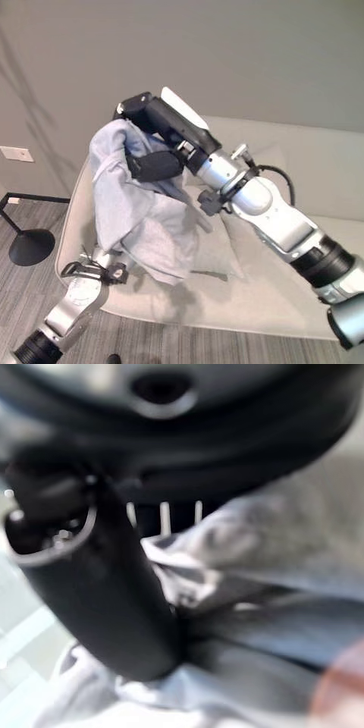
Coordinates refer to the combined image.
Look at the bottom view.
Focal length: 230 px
<question>For this image, determine the depth of the point at (94, 608).</question>
<answer>2.2 inches</answer>
<question>I want to know how far the point at (196, 528) is from the camera.</question>
<answer>3.4 inches</answer>
<question>Tell me the distance from the viewpoint to the point at (286, 694).</question>
<answer>2.6 inches</answer>
<question>Which one is closer up, the point at (71, 429) or the point at (152, 670)?</question>
<answer>the point at (71, 429)</answer>
